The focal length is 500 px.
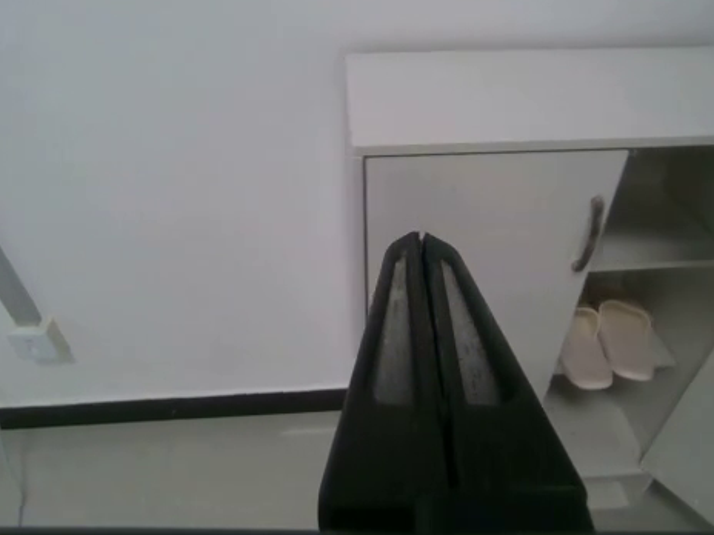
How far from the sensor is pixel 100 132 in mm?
655

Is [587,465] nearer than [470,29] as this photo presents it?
No

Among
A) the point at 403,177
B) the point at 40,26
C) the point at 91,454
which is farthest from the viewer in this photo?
the point at 91,454

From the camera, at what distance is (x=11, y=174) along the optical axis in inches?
27.08

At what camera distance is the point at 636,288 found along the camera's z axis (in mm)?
805

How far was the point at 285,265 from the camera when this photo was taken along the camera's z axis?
2.635 ft

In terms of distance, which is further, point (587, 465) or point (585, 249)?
point (587, 465)

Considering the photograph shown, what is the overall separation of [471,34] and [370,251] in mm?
329

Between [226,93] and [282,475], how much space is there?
26.94 inches

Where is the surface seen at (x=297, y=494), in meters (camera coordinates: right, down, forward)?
(-0.108, 0.415, 0.917)

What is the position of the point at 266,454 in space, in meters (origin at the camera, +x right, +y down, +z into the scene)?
(-0.174, 0.362, 0.974)

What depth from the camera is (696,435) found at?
2.238 ft

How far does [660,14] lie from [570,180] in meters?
0.341

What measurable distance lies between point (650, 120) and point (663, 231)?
264 millimetres

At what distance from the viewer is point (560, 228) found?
46.1 centimetres

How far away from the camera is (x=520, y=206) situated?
17.38 inches

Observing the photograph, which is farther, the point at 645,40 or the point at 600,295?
the point at 600,295

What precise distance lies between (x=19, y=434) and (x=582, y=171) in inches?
44.64

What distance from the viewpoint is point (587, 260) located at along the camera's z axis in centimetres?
48.2

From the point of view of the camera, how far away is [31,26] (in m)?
0.578

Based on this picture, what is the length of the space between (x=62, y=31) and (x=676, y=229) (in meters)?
0.784

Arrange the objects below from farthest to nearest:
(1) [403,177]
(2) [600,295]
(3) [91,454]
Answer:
(3) [91,454]
(2) [600,295]
(1) [403,177]

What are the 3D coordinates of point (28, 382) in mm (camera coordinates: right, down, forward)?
(-608, 213, 951)
